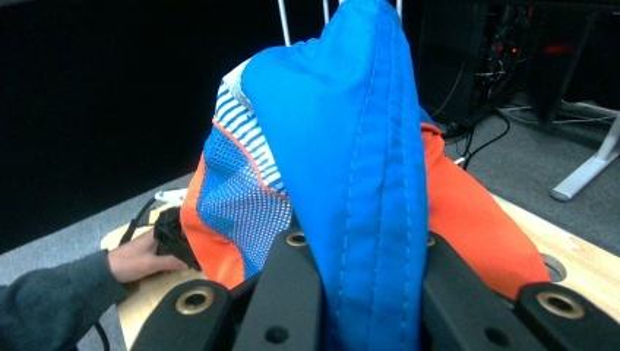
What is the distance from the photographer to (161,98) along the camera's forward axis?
53.58 inches

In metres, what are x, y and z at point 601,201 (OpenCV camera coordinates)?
(1.227, 0.109, 1.325)

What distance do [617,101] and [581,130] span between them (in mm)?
328

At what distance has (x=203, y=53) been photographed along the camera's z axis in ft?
4.468

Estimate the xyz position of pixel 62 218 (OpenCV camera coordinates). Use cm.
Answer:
(-109.0, 19.2, 138.9)

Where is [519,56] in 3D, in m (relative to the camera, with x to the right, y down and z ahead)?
(1.200, -0.678, 1.798)

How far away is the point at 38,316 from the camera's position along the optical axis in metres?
0.410

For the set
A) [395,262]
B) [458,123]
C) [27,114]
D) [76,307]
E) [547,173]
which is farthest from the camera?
[458,123]

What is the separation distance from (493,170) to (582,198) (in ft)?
1.180

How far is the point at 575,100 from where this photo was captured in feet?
6.353

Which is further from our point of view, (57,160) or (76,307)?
(57,160)

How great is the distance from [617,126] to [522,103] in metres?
0.715

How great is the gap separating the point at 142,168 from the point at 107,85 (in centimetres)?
42.0

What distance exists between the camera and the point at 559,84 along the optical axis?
141.6cm

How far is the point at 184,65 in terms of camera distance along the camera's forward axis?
4.398ft

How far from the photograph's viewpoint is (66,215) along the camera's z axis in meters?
1.392

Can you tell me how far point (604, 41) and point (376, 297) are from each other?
2.397 m

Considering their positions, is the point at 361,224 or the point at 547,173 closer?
the point at 361,224

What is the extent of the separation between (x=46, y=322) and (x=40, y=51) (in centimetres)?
102.3

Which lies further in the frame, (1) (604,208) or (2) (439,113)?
(2) (439,113)

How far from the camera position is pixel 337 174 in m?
0.071

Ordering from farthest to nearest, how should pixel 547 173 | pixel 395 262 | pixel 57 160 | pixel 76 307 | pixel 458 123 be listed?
1. pixel 458 123
2. pixel 547 173
3. pixel 57 160
4. pixel 76 307
5. pixel 395 262

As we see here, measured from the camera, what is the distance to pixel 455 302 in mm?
59
